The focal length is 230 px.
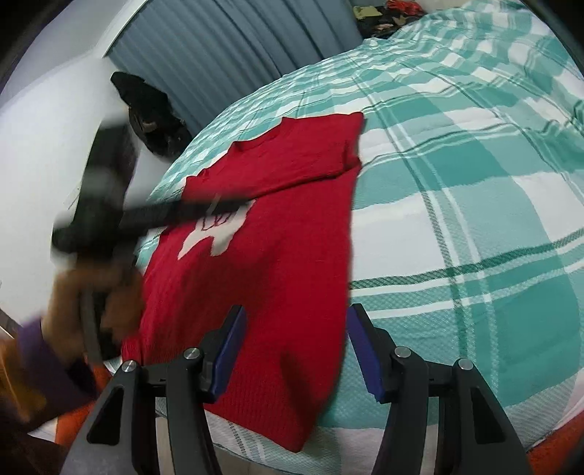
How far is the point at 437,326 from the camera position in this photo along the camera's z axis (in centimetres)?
11.0

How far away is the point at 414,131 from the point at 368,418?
1.025 feet

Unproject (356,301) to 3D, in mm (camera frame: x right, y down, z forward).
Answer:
(41, 34, 144)

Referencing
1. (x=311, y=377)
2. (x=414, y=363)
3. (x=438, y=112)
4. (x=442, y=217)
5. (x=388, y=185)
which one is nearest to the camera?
(x=414, y=363)

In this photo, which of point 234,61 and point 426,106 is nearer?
point 426,106

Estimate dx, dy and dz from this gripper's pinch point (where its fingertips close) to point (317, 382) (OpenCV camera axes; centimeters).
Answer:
(1.3, 4.6, -0.5)

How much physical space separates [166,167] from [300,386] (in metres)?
2.94

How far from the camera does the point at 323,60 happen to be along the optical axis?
3.541ft

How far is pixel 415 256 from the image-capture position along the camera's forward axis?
14.3cm

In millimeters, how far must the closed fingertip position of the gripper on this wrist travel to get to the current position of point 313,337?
27

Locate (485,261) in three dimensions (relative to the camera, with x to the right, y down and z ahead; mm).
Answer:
(128, 7, 112)

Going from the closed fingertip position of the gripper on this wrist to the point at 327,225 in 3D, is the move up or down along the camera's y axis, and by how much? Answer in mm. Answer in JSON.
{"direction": "up", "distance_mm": 59}

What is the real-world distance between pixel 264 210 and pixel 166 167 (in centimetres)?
275.9

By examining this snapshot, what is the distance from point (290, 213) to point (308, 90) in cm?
61.9

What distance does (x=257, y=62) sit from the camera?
1.71 meters

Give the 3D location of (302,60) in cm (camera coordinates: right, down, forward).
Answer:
(7.7, -192.4, 166.7)

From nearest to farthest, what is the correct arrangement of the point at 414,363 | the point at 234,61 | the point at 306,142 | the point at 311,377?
the point at 414,363 < the point at 311,377 < the point at 306,142 < the point at 234,61

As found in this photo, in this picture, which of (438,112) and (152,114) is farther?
(152,114)

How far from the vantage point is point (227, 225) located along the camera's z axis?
0.28 metres

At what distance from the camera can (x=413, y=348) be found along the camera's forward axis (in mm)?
110

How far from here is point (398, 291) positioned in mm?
135

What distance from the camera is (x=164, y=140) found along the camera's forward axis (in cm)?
207.0

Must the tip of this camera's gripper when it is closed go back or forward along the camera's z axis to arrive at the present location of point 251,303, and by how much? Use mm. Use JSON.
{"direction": "forward", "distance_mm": 53}

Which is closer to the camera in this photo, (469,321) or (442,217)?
(469,321)

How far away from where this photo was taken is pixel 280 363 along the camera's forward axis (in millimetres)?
142

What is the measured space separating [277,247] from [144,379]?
0.16 metres

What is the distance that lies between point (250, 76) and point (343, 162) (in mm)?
2437
